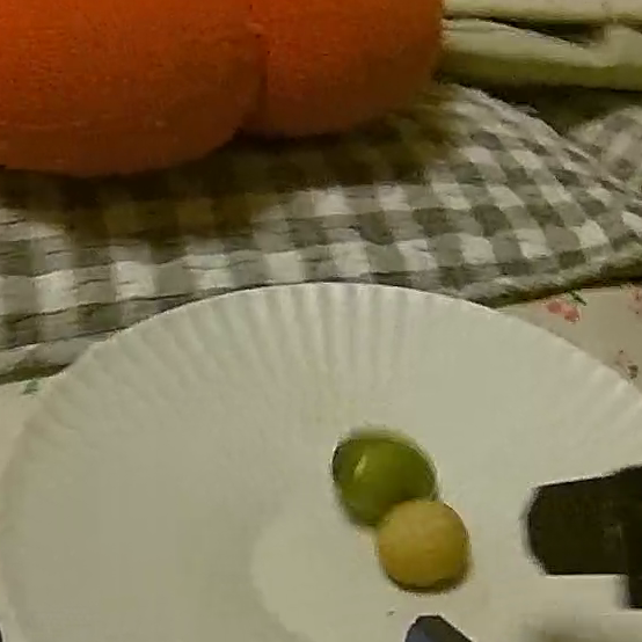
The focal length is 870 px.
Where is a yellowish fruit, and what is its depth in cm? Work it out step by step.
Location: (421, 539)
Edge pixels: (376, 545), (468, 545)
Size in pixels = 468 - 376 = 92 px
True size ≈ 2.8 cm
Distance = focal length × true size / size in pixels = 870 × 2.8 / 92 = 26.5 cm
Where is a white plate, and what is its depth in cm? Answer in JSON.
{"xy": [176, 560], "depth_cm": 25.0}
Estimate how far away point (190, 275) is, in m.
0.344
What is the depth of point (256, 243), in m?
0.355
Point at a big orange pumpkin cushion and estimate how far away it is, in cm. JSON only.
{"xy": [99, 42], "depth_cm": 29.9}
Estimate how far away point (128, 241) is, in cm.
34.8
